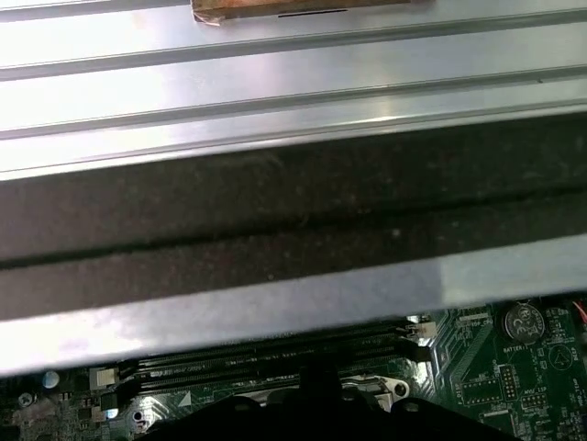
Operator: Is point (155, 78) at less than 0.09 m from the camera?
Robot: Nope
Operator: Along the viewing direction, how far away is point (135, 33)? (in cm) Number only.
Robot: 22.3
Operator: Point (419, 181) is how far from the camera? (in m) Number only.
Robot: 0.036
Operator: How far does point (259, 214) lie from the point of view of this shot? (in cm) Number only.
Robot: 3.5
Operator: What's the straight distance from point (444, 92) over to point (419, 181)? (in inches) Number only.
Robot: 8.8
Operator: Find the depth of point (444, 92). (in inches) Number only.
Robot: 8.9
